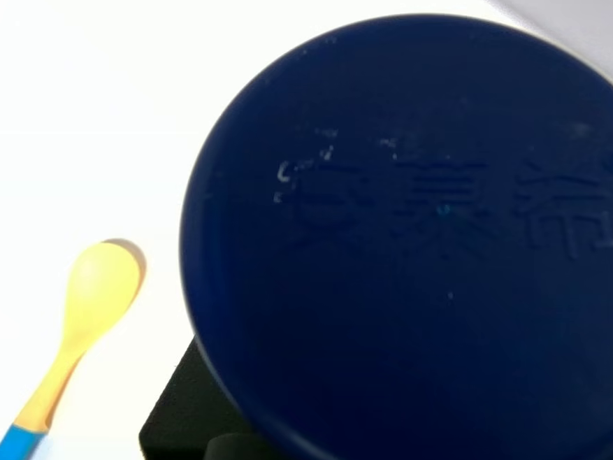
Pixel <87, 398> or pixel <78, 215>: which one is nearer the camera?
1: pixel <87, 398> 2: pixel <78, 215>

1

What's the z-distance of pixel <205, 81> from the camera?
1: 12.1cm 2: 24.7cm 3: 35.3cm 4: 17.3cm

3

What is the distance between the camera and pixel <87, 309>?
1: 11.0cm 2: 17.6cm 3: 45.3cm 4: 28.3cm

4

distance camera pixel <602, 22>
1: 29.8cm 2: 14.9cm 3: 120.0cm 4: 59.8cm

1

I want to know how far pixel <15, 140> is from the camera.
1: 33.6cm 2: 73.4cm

1

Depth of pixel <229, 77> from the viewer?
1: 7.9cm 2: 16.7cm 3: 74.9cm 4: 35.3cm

4

